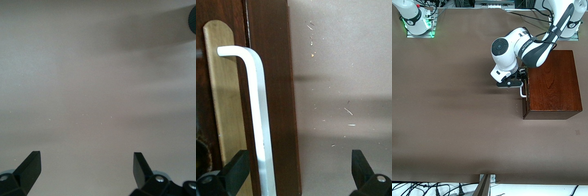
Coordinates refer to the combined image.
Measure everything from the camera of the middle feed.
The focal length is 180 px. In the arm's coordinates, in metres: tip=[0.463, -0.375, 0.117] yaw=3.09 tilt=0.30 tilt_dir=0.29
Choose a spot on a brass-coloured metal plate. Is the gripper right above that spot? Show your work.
Brass-coloured metal plate: pixel (224, 114)
Where the gripper would land: (326, 113)
Error right in the image ≈ -0.053 m
Error up in the image ≈ 0.047 m
Image right, in the arm's axes = (cos(yaw), sin(yaw)) = (cos(3.09), sin(3.09)) = (-0.999, 0.052)
Image up, in the arm's axes = (-sin(yaw), cos(yaw)) = (-0.052, -0.999)
Move = error right × image right + error up × image up = -0.053 × (-0.999, 0.052) + 0.047 × (-0.052, -0.999) = (0.051, -0.050) m
New position = tip + move = (0.463, -0.375) + (0.051, -0.050) = (0.514, -0.425) m
Distance to move = √(0.051² + (-0.050)²) = 0.071 m
Lined up (within 0.02 m)? 0.071 ≥ 0.02, so no
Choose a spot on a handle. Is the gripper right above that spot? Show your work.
Handle: pixel (258, 114)
Where the gripper would land: (326, 113)
Error right in the image ≈ -0.020 m
Error up in the image ≈ 0.050 m
Image right, in the arm's axes = (cos(yaw), sin(yaw)) = (cos(3.09), sin(3.09)) = (-0.999, 0.052)
Image up, in the arm's axes = (-sin(yaw), cos(yaw)) = (-0.052, -0.999)
Move = error right × image right + error up × image up = -0.020 × (-0.999, 0.052) + 0.050 × (-0.052, -0.999) = (0.017, -0.051) m
New position = tip + move = (0.463, -0.375) + (0.017, -0.051) = (0.480, -0.426) m
Distance to move = √(0.017² + (-0.051)²) = 0.054 m
Lined up (within 0.02 m)? 0.054 ≥ 0.02, so no
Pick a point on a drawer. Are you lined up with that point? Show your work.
Drawer: pixel (215, 114)
Where the gripper would land: (326, 113)
Error right in the image ≈ -0.055 m
Error up in the image ≈ 0.049 m
Image right, in the arm's axes = (cos(yaw), sin(yaw)) = (cos(3.09), sin(3.09)) = (-0.999, 0.052)
Image up, in the arm's axes = (-sin(yaw), cos(yaw)) = (-0.052, -0.999)
Move = error right × image right + error up × image up = -0.055 × (-0.999, 0.052) + 0.049 × (-0.052, -0.999) = (0.052, -0.052) m
New position = tip + move = (0.463, -0.375) + (0.052, -0.052) = (0.515, -0.427) m
Distance to move = √(0.052² + (-0.052)²) = 0.074 m
Lined up (within 0.02 m)? 0.074 ≥ 0.02, so no
